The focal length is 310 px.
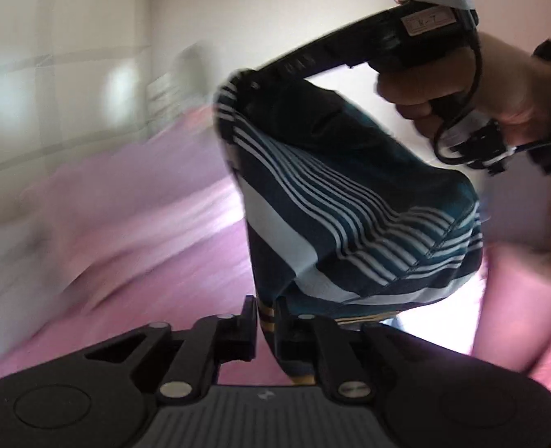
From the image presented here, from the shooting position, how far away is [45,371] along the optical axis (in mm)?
54

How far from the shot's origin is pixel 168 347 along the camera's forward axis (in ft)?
0.28

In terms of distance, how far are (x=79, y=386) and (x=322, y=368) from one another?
61mm

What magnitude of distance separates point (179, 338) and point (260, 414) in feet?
0.15

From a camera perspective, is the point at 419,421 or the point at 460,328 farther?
the point at 460,328

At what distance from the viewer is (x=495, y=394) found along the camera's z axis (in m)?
0.05

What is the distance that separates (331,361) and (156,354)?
0.159 ft

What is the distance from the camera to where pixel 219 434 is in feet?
0.15

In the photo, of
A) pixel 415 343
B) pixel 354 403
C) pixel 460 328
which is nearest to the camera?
pixel 354 403

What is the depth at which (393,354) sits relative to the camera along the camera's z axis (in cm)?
7.3

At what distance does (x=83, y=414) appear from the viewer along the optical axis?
0.145 ft

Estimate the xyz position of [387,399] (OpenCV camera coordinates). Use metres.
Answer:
(0.024, 0.037, 0.055)

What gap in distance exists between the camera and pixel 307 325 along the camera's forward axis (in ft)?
0.33

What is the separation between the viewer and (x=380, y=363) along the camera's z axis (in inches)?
2.82

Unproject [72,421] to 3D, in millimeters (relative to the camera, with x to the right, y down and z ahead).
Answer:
(-41, 39, 41)

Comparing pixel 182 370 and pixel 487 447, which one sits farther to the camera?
pixel 182 370
